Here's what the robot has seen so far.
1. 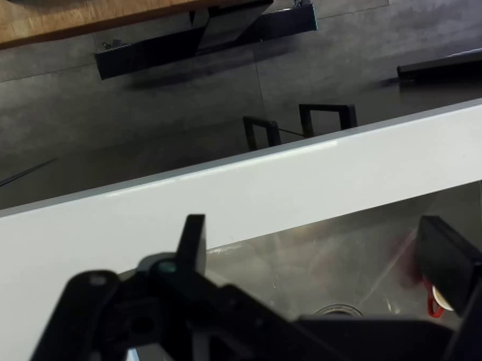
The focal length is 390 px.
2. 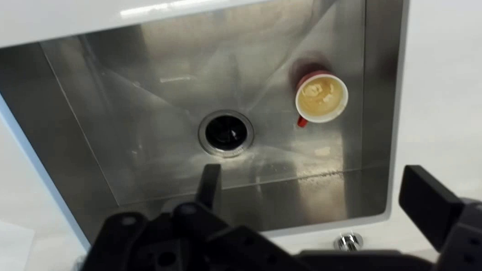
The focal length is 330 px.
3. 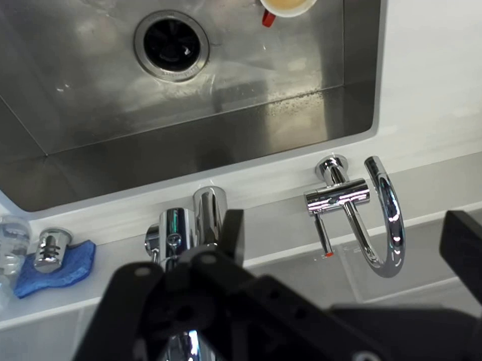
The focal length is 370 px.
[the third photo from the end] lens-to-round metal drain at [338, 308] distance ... 66 centimetres
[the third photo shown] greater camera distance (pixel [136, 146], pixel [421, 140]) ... pixel [136, 146]
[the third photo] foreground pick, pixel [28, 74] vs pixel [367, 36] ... pixel [367, 36]
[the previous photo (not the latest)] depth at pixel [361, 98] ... 66 centimetres
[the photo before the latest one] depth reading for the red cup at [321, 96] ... 62 centimetres
